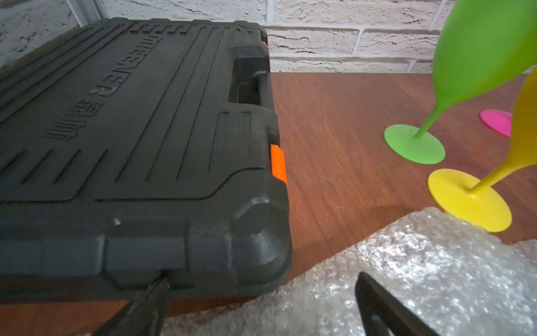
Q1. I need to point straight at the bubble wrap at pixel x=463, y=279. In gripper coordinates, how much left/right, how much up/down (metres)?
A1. Right: 0.154 m, down: 0.047 m.

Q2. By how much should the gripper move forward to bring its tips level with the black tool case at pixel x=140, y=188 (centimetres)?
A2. About 2.3 cm.

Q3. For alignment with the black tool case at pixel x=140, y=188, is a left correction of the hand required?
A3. Yes.

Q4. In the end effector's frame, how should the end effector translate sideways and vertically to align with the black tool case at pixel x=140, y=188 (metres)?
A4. Left: 0.066 m, up: 0.036 m.

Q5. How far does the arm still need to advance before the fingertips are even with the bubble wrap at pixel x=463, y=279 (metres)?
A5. About 0.033 m.

